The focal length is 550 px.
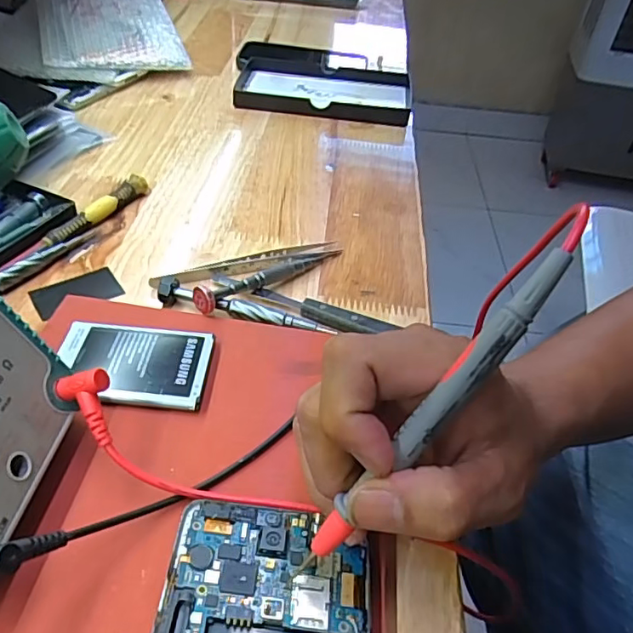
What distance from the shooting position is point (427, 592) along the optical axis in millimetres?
223

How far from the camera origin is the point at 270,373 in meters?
0.294

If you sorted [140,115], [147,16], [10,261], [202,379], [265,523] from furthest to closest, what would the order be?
1. [147,16]
2. [140,115]
3. [10,261]
4. [202,379]
5. [265,523]

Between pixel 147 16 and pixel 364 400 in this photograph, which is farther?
pixel 147 16

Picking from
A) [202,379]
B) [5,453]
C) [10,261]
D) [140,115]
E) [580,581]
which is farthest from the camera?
[140,115]

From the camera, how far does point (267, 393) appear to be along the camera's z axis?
282mm

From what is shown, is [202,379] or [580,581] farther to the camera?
[580,581]

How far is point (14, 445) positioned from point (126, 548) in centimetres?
6.0

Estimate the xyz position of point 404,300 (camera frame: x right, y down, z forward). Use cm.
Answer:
(5.6, -0.9, 36.5)

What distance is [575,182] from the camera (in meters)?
2.209

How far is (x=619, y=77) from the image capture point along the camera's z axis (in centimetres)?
188.9

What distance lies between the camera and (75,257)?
1.193 feet

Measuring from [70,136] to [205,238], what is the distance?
17.3cm

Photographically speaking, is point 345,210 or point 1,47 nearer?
point 345,210

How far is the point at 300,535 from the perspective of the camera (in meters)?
0.221

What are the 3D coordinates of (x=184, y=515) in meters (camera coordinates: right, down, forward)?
(-0.055, 0.083, 0.222)

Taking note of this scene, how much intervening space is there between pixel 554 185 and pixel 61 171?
2.128 metres

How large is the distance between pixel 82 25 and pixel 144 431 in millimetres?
559

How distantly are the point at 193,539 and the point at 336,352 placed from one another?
0.337 ft

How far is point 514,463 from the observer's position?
0.197 meters

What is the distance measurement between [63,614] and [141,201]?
30.5cm

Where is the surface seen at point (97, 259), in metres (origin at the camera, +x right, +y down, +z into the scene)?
(-0.148, -0.037, 0.364)

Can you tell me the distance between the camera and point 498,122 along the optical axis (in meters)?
2.448
